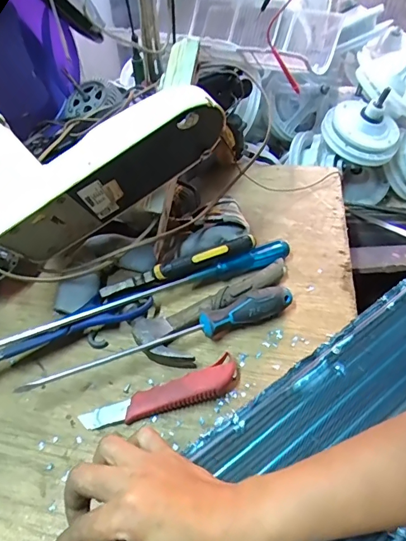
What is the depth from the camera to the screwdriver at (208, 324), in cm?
46.5
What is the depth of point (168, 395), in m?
0.408
